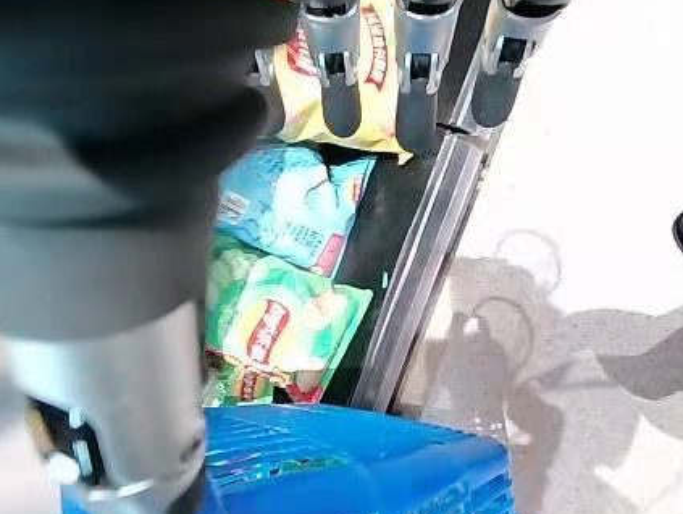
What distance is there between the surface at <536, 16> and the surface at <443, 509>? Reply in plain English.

The real-world distance between the surface at <536, 16> and the surface at <443, 509> is approximately 0.272 m.

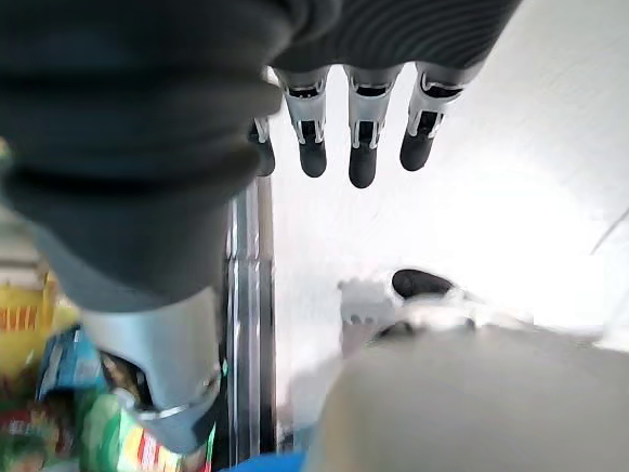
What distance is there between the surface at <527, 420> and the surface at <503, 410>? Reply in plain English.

The real-world distance between the surface at <527, 420> and the surface at <503, 410> is approximately 0.009 m.

